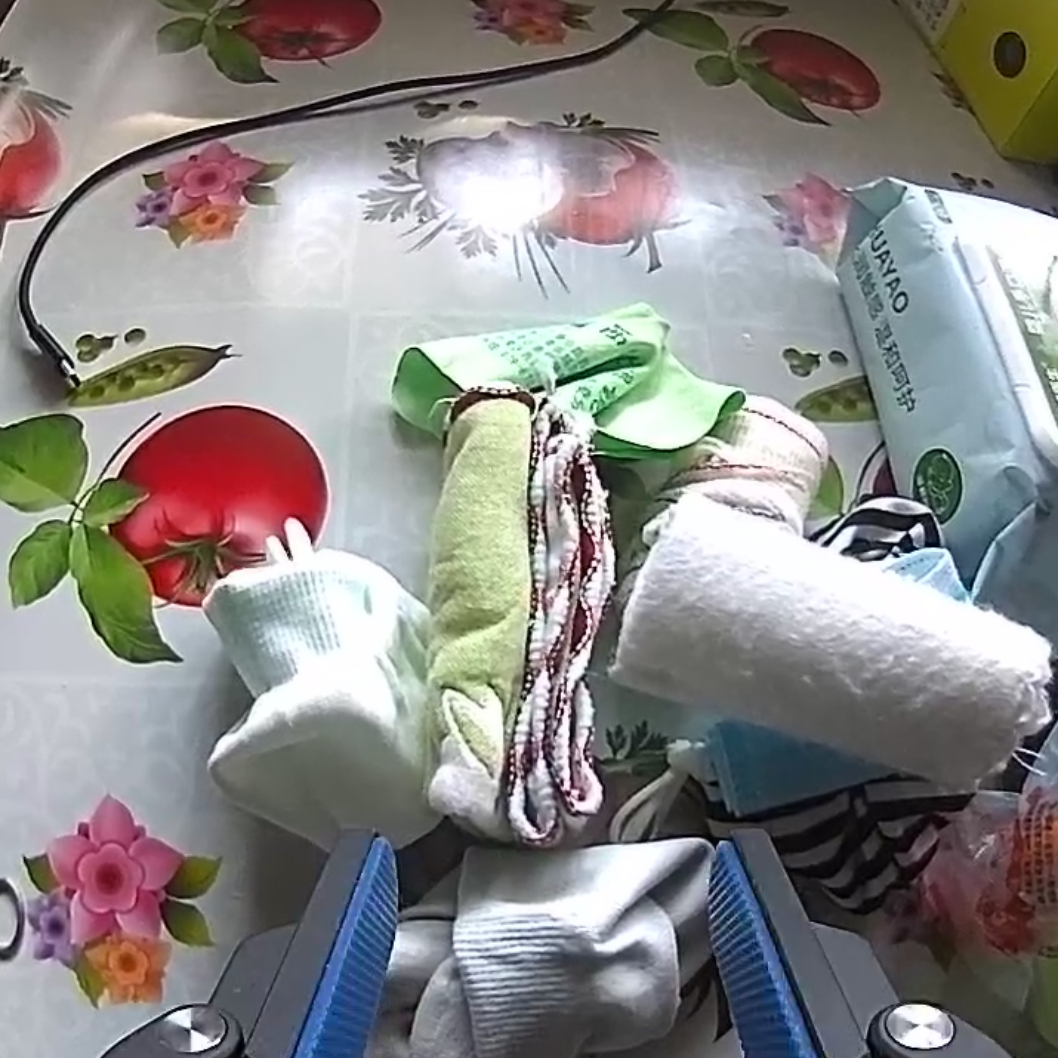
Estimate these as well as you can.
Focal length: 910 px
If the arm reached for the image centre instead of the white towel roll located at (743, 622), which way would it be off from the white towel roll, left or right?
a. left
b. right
a.
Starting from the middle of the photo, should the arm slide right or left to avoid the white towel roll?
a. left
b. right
a.
